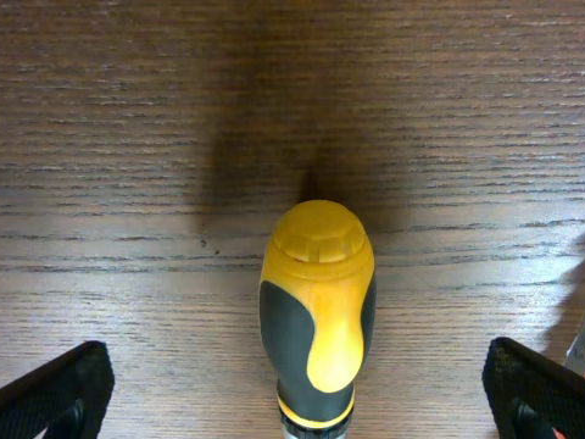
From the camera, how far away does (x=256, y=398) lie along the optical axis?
146 mm

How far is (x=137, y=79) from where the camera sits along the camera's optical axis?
0.096 metres

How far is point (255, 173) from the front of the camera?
0.345 ft

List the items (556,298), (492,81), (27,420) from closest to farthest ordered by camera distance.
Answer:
(27,420) < (492,81) < (556,298)

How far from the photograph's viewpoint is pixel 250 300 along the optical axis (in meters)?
0.125

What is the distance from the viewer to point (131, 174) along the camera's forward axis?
107mm

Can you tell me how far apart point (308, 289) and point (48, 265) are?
8.7 cm

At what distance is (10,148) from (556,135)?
0.141 m

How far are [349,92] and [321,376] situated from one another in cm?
6.9

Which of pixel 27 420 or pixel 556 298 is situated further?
pixel 556 298

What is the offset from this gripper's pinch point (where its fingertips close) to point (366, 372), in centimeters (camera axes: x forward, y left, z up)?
(4.2, -2.5, -2.0)

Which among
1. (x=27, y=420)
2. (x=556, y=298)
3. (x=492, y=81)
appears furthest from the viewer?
(x=556, y=298)

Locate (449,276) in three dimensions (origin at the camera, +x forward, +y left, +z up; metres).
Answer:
(0.118, -0.047, -0.017)

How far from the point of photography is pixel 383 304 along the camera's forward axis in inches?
4.86

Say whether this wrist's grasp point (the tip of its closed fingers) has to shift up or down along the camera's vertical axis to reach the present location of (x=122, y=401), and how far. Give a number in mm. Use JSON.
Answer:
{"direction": "down", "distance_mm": 35}

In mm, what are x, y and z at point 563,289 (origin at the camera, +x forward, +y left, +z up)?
(118, -83, -21)

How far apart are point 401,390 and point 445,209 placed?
7.3 cm

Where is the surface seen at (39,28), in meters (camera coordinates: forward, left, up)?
(0.091, 0.058, 0.044)

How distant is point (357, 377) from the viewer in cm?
13.9

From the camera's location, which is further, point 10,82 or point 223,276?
point 223,276

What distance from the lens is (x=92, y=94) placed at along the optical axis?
98 mm

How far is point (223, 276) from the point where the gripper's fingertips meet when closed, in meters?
0.038

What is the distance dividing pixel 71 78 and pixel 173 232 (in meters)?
0.046

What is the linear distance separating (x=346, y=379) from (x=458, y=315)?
48mm

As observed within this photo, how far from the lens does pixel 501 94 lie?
9.3 centimetres

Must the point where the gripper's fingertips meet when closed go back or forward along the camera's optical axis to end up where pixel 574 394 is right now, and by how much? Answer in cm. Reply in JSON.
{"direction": "back", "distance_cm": 3.0}

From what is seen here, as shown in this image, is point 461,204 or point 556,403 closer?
point 556,403
